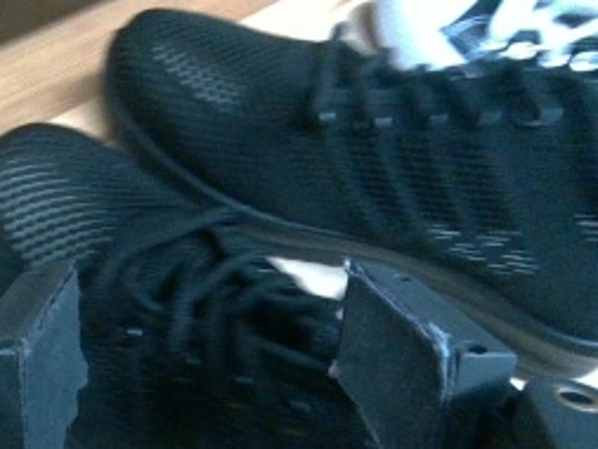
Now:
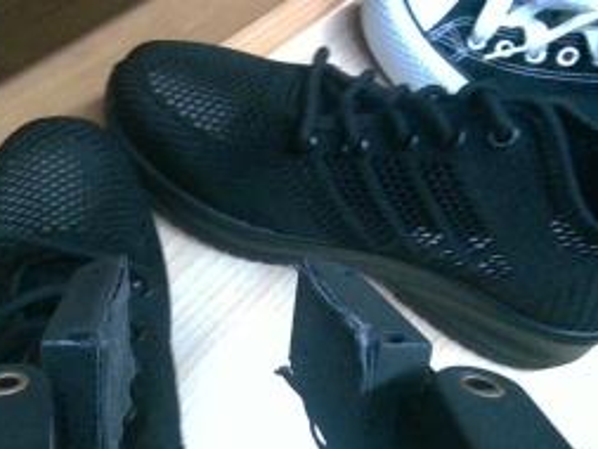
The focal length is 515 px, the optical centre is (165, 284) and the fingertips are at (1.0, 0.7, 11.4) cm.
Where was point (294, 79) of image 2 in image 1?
[306, 53]
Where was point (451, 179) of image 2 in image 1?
[478, 162]
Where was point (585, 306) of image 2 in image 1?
out of view
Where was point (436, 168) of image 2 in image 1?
[461, 150]
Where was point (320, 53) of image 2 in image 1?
[333, 31]
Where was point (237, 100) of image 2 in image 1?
[246, 71]
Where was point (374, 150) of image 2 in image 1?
[395, 128]
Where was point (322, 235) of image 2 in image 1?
[330, 223]
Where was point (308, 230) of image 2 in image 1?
[315, 218]
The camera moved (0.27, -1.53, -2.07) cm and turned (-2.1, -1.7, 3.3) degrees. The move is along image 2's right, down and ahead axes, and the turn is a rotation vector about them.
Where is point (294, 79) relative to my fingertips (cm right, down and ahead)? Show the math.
Same point in image 1: (306, 53)
Lens distortion: small
Without the rotation = (306, 53) rotated by (2.1, 1.7, -3.3) degrees = (311, 19)
Disparity in y = 19 - 79 = -60 px
Pixels from centre = 19 - 284 = -265 px
Depth = (focal length * move down - pixels from centre * move ahead) / disparity = (515 * (-1.53) - (-265) * (-2.07)) / (-60) = (-787.95 - 548.55) / (-60) = -1336.5 / (-60) = 22.3 cm
Right of the camera = (x - centre x) * depth / focal length = (294 - 165) * 22.3 / 515 = 5.6 cm
Down from the camera = (y - centre y) * depth / focal length = (79 - 284) * 22.3 / 515 = -8.9 cm
Offset = (right, down, depth) - fingertips = (5.6, -8.9, 22.3) - (1.0, 0.7, 11.4) = (4.6, -9.6, 10.9) cm
Between the fingers? no
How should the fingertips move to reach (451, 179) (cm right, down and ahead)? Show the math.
Same point in image 1: (478, 162)
Lens distortion: small
Without the rotation = (478, 162) rotated by (2.1, 1.7, -3.3) degrees = (494, 121)
Disparity in y = 121 - 179 = -58 px
Pixels from centre = 121 - 284 = -163 px
Depth = (focal length * move down - pixels from centre * move ahead) / disparity = (515 * (-1.53) - (-163) * (-2.07)) / (-58) = (-787.95 - 337.41) / (-58) = -1125.36 / (-58) = 19.4 cm
Right of the camera = (x - centre x) * depth / focal length = (451 - 165) * 19.4 / 515 = 10.8 cm
Down from the camera = (y - centre y) * depth / focal length = (179 - 284) * 19.4 / 515 = -4.0 cm
Offset = (right, down, depth) - fingertips = (10.8, -4.0, 19.4) - (1.0, 0.7, 11.4) = (9.8, -4.7, 8.0) cm
Between the fingers? no
